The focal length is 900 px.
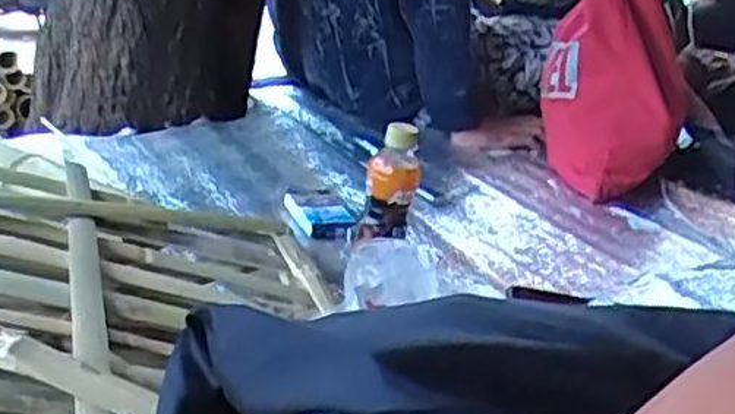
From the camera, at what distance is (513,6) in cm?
145.2

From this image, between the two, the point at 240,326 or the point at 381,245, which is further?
the point at 381,245

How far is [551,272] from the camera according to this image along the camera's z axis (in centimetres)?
95.2

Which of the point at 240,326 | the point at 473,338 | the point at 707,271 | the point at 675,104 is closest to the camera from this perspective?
the point at 473,338

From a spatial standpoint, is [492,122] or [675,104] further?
[492,122]

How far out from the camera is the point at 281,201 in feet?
3.368

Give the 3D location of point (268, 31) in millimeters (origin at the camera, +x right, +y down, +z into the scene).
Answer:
(-169, -300, 1517)

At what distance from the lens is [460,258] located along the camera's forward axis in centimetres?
92.9

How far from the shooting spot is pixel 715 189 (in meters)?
1.260

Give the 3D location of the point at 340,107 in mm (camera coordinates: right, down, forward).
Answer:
(-42, -154, 1378)

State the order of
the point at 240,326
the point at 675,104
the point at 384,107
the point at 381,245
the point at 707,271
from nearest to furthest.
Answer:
1. the point at 240,326
2. the point at 381,245
3. the point at 707,271
4. the point at 675,104
5. the point at 384,107

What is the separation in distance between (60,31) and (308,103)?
39.0 cm

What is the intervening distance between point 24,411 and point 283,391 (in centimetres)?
17.8

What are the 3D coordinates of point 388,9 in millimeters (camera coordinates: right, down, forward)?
(29, -275, 1238)

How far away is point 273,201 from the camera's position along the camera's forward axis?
1.032 meters

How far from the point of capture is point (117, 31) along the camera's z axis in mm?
1137

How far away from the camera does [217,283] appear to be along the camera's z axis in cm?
74.3

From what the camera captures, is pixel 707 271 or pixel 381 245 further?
pixel 707 271

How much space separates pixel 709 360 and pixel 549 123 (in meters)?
0.903

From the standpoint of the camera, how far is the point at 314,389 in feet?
1.214

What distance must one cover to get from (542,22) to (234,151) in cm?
54.6

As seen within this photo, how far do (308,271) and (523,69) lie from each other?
690mm

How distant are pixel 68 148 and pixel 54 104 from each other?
11.6 cm
